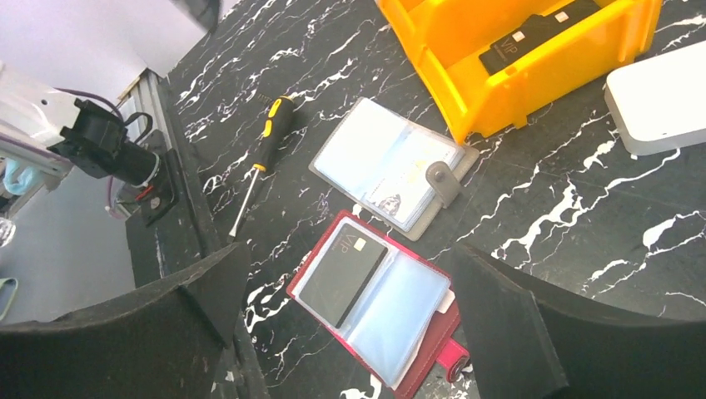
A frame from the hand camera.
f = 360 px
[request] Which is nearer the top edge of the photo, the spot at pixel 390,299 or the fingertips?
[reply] The fingertips.
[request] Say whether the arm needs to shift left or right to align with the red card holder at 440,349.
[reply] Right.
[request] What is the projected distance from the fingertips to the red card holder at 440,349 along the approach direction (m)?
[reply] About 0.009 metres.
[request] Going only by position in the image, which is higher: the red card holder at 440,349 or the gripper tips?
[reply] The gripper tips.
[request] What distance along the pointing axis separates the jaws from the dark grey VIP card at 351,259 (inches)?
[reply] About 3.7 inches.
